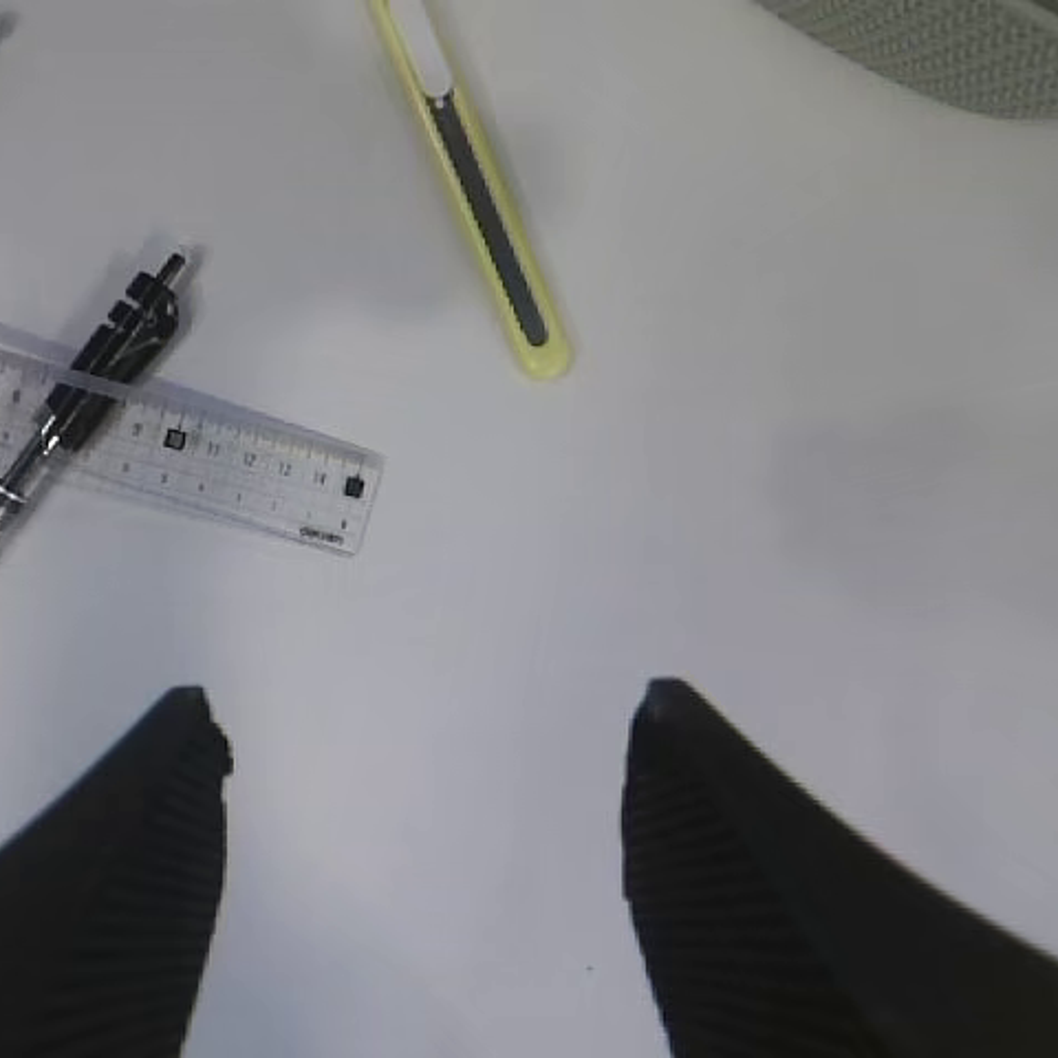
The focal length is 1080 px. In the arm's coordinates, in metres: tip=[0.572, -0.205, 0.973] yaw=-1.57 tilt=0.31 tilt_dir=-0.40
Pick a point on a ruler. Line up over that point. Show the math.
Ruler: at (230, 463)
Going straight down, the gripper lands at: (324, 489)
Error right in the picture ≈ -0.025 m
Error up in the picture ≈ 0.007 m
Picture right, in the arm's axes = (cos(yaw), sin(yaw)) = (cos(-1.57), sin(-1.57)) = (0.001, -1.000)
Picture up, in the arm's axes = (-sin(yaw), cos(yaw)) = (1.000, 0.001)
Move = error right · picture right + error up · picture up = -0.025 · (0.001, -1.000) + 0.007 · (1.000, 0.001) = (0.007, 0.025) m
Goal = tip + move = (0.572, -0.205) + (0.007, 0.025) = (0.579, -0.180) m
Distance to move = √(0.007² + 0.025²) = 0.026 m
Lined up before moving (within 0.02 m)? 0.026 ≥ 0.02, so no
